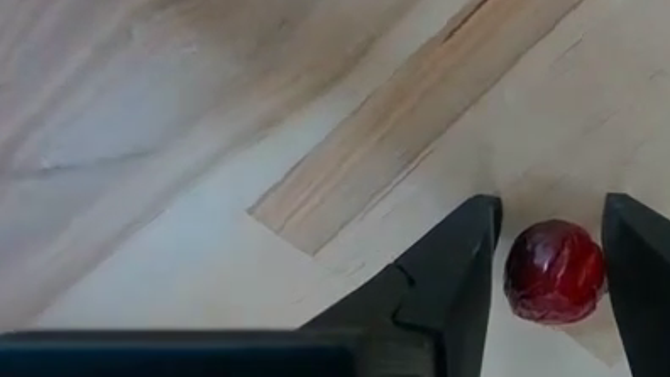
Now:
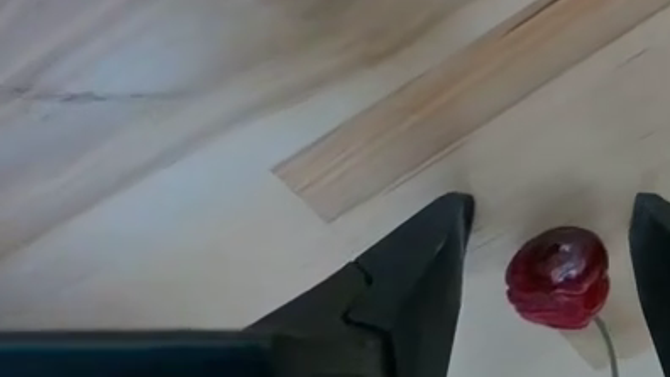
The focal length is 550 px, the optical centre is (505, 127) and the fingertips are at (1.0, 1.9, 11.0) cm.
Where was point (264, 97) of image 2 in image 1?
[227, 140]
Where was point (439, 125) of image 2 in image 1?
[398, 143]
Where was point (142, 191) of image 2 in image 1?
[129, 252]
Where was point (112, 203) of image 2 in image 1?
[102, 269]
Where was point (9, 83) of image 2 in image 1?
out of view
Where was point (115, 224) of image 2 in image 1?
[109, 289]
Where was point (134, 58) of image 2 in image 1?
[98, 124]
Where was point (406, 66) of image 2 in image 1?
[354, 90]
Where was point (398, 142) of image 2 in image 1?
[363, 165]
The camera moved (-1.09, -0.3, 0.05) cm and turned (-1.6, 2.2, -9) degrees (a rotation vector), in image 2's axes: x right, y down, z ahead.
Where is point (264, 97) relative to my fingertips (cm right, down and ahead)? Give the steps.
Match in image 1: (227, 140)
Lens distortion: small
Corrected for the turn = (227, 140) rotated by (1.6, -2.2, 9) degrees = (202, 79)
Shift in x = 202 - 264 = -62 px
Pixels from centre = 202 - 505 = -303 px
Depth = (focal length · move right - pixels from centre · move ahead) / shift = (550 · (-1.09) - (-303) · 0.05) / (-62) = (-599.5 - (-15.15)) / (-62) = -584.35 / (-62) = 9.4 cm
Right of the camera = (x - centre x) · depth / focal length = (264 - 505) · 9.4 / 550 = -4.1 cm
Down from the camera = (y - centre y) · depth / focal length = (97 - 127) · 9.4 / 550 = -0.5 cm
From the fingertips = (right, down, depth) - fingertips = (-4.1, -0.5, 9.4) - (1.0, 1.9, 11.0) = (-5.1, -2.4, -1.6) cm
Would the fingertips close on that exact spot? no
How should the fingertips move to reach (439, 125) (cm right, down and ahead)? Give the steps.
Match in image 1: (398, 143)
Lens distortion: small
Corrected for the turn = (398, 143) rotated by (1.6, -2.2, 9) degrees = (376, 109)
Shift in x = 376 - 439 = -63 px
Pixels from centre = 376 - 505 = -129 px
Depth = (focal length · move right - pixels from centre · move ahead) / shift = (550 · (-1.09) - (-129) · 0.05) / (-63) = (-599.5 - (-6.45)) / (-63) = -593.05 / (-63) = 9.4 cm
Right of the camera = (x - centre x) · depth / focal length = (439 - 505) · 9.4 / 550 = -1.1 cm
Down from the camera = (y - centre y) · depth / focal length = (125 - 127) · 9.4 / 550 = 0.0 cm
From the fingertips = (right, down, depth) - fingertips = (-1.1, 0.0, 9.4) - (1.0, 1.9, 11.0) = (-2.1, -1.9, -1.6) cm
Would the fingertips close on that exact spot? no
